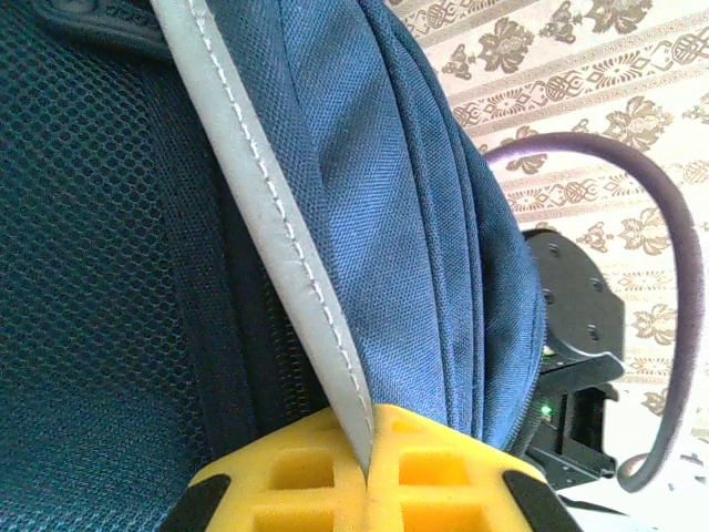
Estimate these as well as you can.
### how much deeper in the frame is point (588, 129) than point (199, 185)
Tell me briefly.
Close to 47.2 centimeters.

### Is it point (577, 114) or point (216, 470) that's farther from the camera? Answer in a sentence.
Point (577, 114) is further.

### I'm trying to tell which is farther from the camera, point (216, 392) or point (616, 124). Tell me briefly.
Point (616, 124), by depth.

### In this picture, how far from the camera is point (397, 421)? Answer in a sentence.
The depth is 8.0 centimeters.

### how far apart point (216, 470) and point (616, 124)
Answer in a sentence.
My estimate is 62.4 centimeters.

